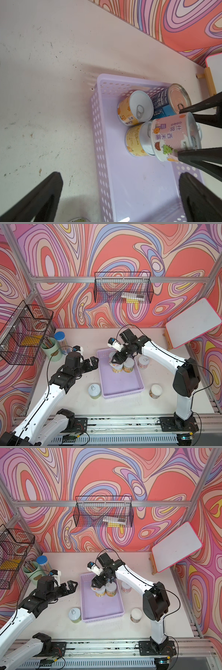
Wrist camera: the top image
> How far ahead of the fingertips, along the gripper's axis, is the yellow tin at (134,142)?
16.1 cm from the fingertips.
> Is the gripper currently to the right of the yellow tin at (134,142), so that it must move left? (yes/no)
No
